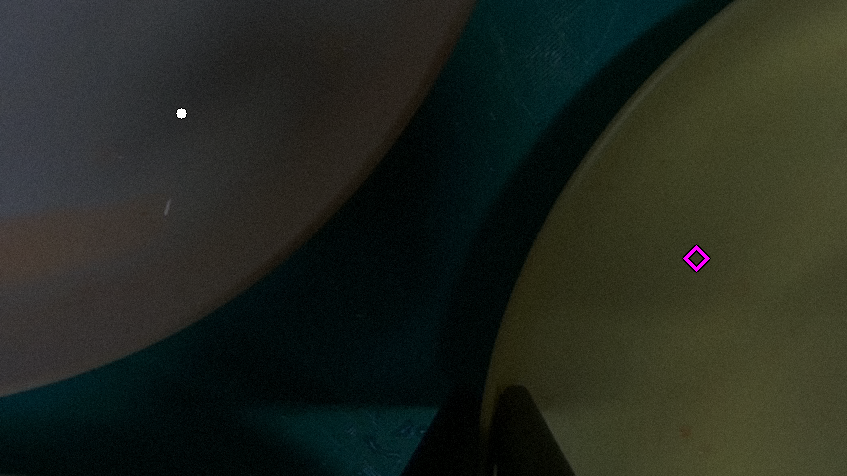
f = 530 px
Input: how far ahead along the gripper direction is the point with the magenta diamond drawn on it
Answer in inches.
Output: 0.7 inches
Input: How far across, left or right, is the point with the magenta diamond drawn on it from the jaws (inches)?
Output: 1.6 inches to the right
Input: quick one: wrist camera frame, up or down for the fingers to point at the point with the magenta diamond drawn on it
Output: up
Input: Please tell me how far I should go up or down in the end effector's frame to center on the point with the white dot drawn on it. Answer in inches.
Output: 2.0 inches up
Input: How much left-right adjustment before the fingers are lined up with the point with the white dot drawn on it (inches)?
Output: 1.9 inches to the left
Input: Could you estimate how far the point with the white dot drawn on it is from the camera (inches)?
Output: 3.3 inches
